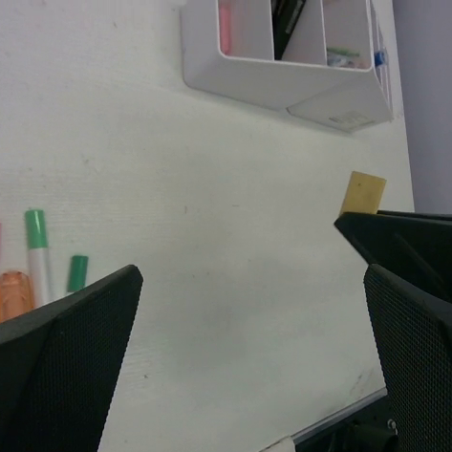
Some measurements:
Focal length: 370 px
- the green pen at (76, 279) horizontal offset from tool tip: Left by 15 centimetres.
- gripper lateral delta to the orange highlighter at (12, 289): Left by 18 centimetres.
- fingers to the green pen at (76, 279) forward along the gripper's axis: 9 centimetres.
